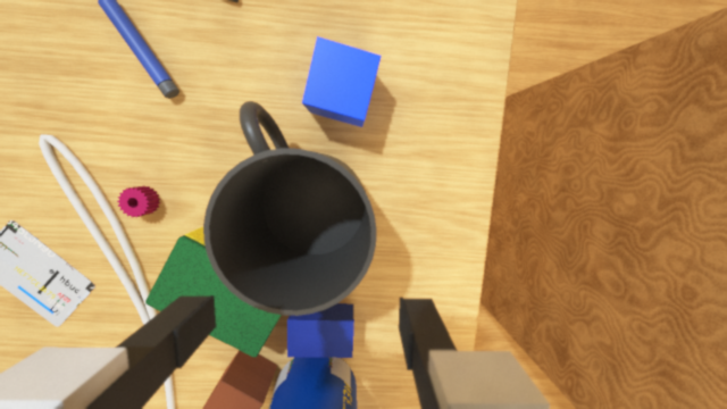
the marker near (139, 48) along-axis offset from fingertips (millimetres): 131
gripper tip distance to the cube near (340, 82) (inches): 6.0
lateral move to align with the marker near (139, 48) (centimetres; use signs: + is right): -14.5
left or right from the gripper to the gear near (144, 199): left
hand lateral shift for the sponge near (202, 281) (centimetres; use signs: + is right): -9.8
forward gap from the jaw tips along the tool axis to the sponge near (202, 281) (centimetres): 10.4
